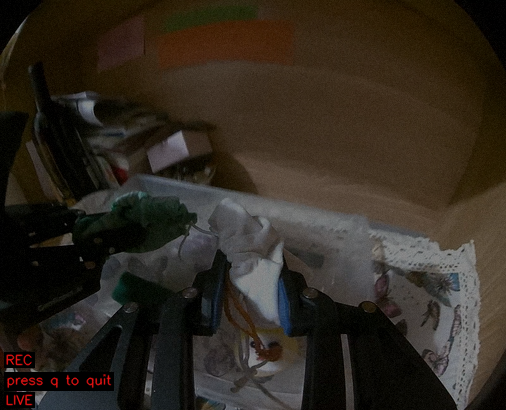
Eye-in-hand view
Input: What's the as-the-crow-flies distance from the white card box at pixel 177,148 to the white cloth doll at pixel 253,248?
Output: 18.7 centimeters
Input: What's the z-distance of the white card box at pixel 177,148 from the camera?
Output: 23.3 centimeters
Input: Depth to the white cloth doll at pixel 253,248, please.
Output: 10.7 centimeters
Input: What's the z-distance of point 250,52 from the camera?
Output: 19.0 centimeters
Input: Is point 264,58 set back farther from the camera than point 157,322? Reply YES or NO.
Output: YES
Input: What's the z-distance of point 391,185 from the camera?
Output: 24.1 centimeters
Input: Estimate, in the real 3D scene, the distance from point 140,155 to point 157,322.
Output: 24.9 centimeters
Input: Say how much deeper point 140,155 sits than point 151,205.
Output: 11.3 centimeters
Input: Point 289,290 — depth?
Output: 8.1 centimeters
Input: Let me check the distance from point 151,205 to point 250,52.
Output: 21.9 centimeters
